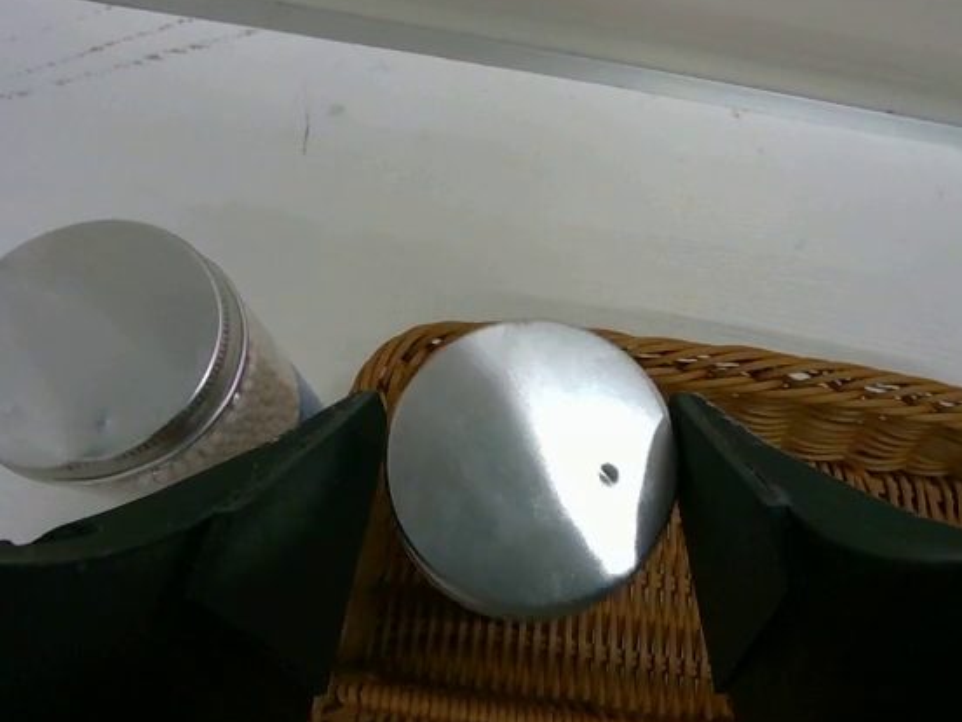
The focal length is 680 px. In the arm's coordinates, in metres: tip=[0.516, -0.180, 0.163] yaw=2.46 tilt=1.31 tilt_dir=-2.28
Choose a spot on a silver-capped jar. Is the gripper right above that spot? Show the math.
Silver-capped jar: at (528, 466)
Going straight down, the gripper lands at: (523, 408)
Error right in the image ~ 0.000 m
Error up in the image ~ -0.017 m
Image right, in the arm's axes = (cos(yaw), sin(yaw)) = (cos(2.46), sin(2.46)) = (-0.777, 0.630)
Image up, in the arm's axes = (-sin(yaw), cos(yaw)) = (-0.630, -0.777)
Move = error right * image right + error up * image up = 0.000 * (-0.777, 0.630) + (-0.017) * (-0.630, -0.777) = (0.011, 0.013) m
Goal = tip + move = (0.516, -0.180) + (0.011, 0.013) = (0.527, -0.167) m
Length of the move = sqrt(0.011**2 + 0.013**2) = 0.017 m
Lined up (within 0.02 m)? 0.017 < 0.02, so yes
